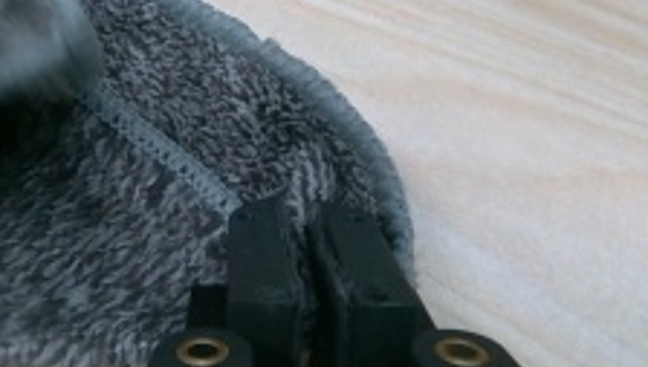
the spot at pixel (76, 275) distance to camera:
9 centimetres
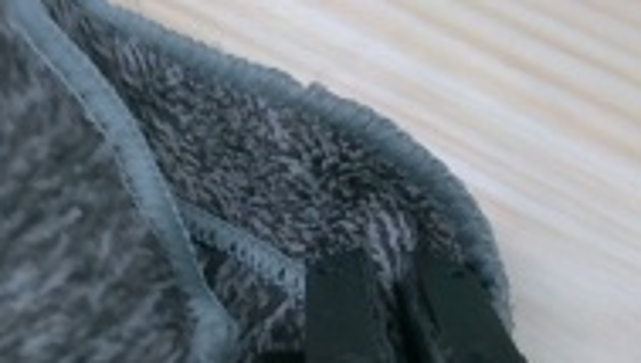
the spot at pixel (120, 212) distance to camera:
10 centimetres
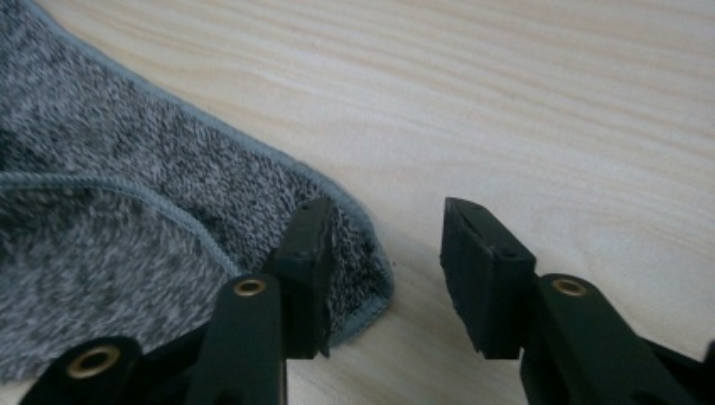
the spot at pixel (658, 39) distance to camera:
14 centimetres
